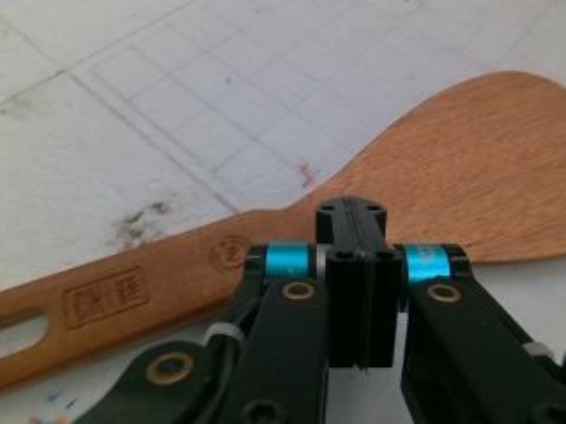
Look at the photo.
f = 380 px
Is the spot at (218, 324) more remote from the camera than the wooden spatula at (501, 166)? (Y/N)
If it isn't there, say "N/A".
N
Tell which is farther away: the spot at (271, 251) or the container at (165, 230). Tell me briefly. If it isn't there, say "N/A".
N/A
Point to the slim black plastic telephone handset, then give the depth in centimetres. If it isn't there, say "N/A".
N/A
